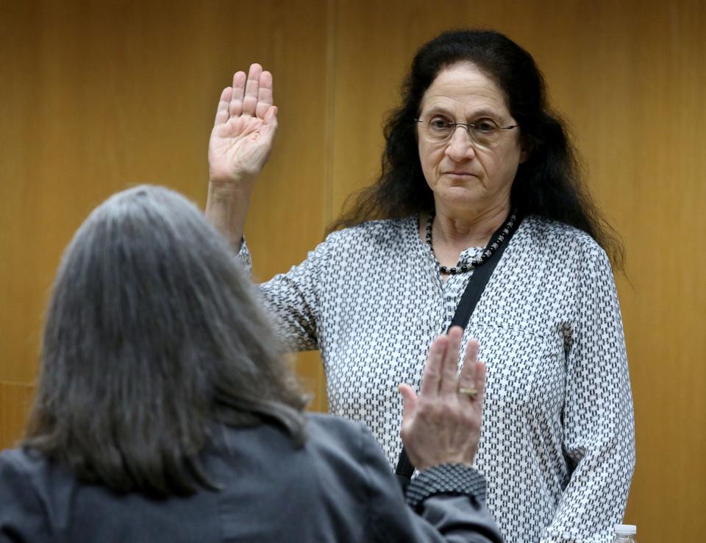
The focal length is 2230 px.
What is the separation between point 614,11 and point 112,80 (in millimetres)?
2229

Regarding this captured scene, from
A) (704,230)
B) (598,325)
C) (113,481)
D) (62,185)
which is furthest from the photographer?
(62,185)

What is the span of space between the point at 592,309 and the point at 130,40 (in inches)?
168

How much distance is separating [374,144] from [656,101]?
46.4 inches

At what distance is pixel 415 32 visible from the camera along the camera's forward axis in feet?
27.5

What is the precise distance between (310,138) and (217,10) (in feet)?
2.26

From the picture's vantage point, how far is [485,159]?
5496mm

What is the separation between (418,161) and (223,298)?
2811 millimetres

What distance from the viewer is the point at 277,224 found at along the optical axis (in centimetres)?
880

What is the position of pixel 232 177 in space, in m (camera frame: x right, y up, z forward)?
(-0.30, 0.24, 5.59)

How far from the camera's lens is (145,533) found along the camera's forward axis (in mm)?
2992

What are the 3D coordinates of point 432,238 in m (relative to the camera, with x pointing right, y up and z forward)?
(0.20, 0.09, 5.73)

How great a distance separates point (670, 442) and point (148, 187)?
4875mm

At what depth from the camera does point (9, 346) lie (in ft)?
30.7

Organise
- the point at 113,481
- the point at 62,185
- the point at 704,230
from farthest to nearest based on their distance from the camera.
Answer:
the point at 62,185 > the point at 704,230 > the point at 113,481

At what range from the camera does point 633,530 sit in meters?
5.30

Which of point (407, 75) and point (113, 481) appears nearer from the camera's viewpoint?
point (113, 481)

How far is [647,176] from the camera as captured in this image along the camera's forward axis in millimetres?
7961

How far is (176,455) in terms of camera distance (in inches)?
118

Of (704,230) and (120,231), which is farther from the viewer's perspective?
(704,230)

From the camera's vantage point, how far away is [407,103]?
593 cm

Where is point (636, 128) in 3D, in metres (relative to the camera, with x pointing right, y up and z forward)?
(1.02, 0.51, 7.98)

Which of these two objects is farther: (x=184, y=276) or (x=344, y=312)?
(x=344, y=312)
